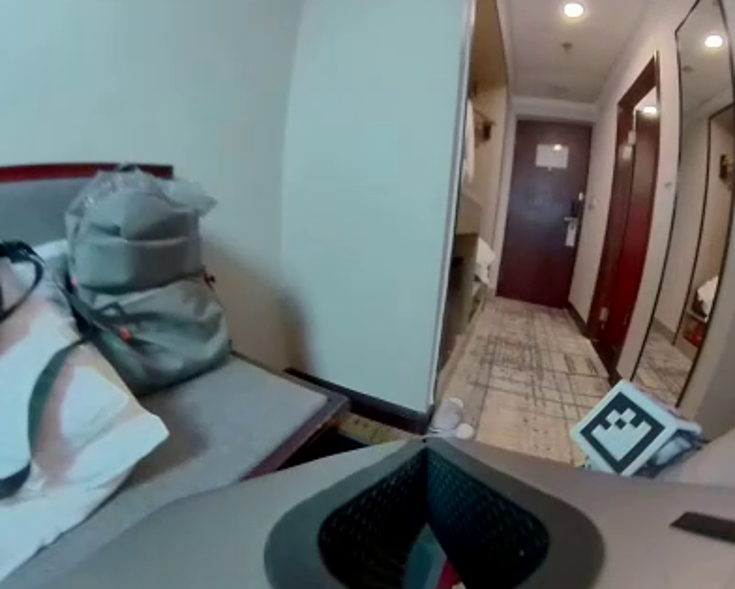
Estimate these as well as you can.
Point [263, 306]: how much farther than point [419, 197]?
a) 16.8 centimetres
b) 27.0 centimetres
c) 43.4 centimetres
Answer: b
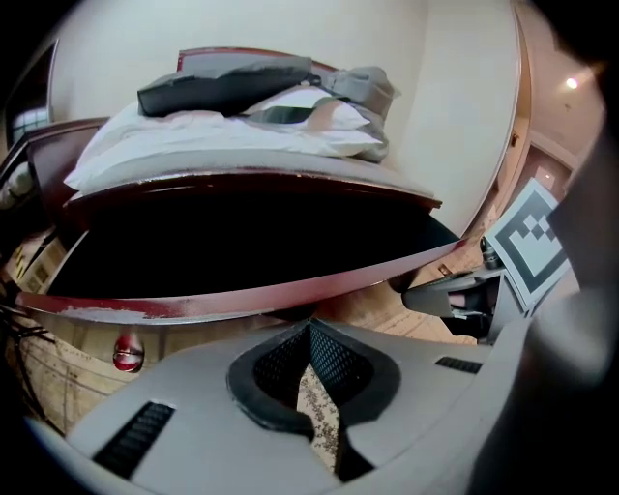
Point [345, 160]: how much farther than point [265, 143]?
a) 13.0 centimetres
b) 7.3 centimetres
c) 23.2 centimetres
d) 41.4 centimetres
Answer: b
